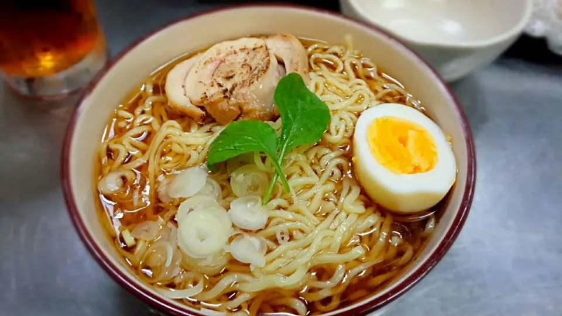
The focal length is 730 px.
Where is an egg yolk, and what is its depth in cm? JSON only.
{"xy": [401, 145], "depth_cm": 33.0}
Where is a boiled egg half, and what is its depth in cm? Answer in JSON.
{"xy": [403, 158], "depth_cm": 32.6}
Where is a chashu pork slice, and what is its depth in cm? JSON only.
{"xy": [235, 81], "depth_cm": 35.5}
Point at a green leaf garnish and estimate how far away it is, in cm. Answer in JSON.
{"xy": [264, 136], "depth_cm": 31.5}
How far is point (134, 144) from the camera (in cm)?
35.6
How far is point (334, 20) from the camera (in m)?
0.38
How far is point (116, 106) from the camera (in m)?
0.36
